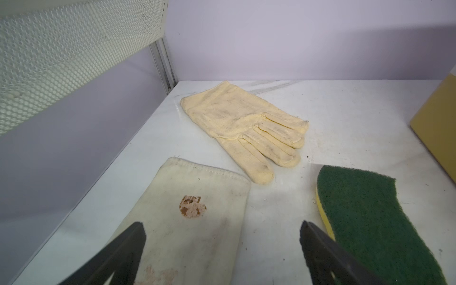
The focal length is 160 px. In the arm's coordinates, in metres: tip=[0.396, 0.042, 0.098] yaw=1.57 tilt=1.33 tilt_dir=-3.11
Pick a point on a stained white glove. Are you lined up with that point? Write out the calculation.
Stained white glove: pixel (197, 221)
Going straight down, the gripper lands at: (234, 268)
Error right in the image ≈ -0.038 m
Error up in the image ≈ 0.038 m
Image right, in the arm's axes = (cos(yaw), sin(yaw)) = (cos(1.57), sin(1.57)) = (0.001, 1.000)
Image up, in the arm's axes = (-sin(yaw), cos(yaw)) = (-1.000, 0.001)
Move = error right × image right + error up × image up = -0.038 × (0.001, 1.000) + 0.038 × (-1.000, 0.001) = (-0.038, -0.038) m
Target = tip + move = (0.396, 0.042) + (-0.038, -0.038) = (0.358, 0.004) m
Length of the move = √((-0.038)² + (-0.038)²) = 0.054 m
Lined up (within 0.02 m)? 0.054 ≥ 0.02, so no
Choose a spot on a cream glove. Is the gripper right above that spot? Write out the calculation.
Cream glove: pixel (241, 123)
Going straight down, the gripper lands at: (234, 268)
Error right in the image ≈ 0.023 m
Error up in the image ≈ 0.189 m
Image right, in the arm's axes = (cos(yaw), sin(yaw)) = (cos(1.57), sin(1.57)) = (0.001, 1.000)
Image up, in the arm's axes = (-sin(yaw), cos(yaw)) = (-1.000, 0.001)
Move = error right × image right + error up × image up = 0.023 × (0.001, 1.000) + 0.189 × (-1.000, 0.001) = (-0.189, 0.023) m
Target = tip + move = (0.396, 0.042) + (-0.189, 0.023) = (0.207, 0.065) m
Length of the move = √((-0.189)² + 0.023²) = 0.190 m
Lined up (within 0.02 m)? 0.190 ≥ 0.02, so no
